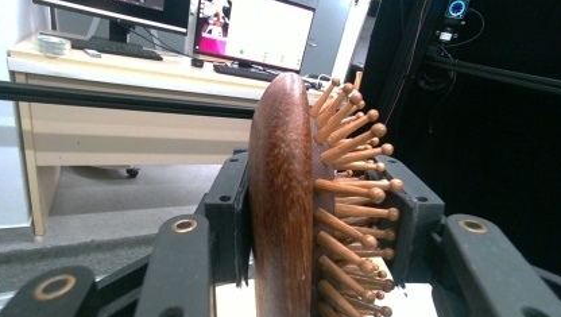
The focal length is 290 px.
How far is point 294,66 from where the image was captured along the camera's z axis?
5.635 feet

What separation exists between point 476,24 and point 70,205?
77.67 inches

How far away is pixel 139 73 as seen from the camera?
3.623 feet

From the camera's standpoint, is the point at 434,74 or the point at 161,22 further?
the point at 161,22

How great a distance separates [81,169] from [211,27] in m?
1.120

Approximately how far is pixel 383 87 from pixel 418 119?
23.4 centimetres

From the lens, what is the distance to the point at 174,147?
52.36 inches

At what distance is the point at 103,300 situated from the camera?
6.3 centimetres

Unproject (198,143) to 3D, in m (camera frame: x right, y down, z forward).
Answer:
(-0.382, -0.069, 1.372)

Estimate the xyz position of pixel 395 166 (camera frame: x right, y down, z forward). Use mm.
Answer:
(42, 3, 106)

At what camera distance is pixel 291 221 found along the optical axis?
0.074 metres

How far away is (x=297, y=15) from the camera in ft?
5.219

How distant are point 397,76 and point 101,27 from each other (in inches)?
60.83

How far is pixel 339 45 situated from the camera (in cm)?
504.6

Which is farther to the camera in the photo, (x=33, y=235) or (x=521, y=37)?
(x=33, y=235)

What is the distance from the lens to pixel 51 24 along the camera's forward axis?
149.5 cm

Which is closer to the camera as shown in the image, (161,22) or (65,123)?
(65,123)

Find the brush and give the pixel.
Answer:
[281,200]
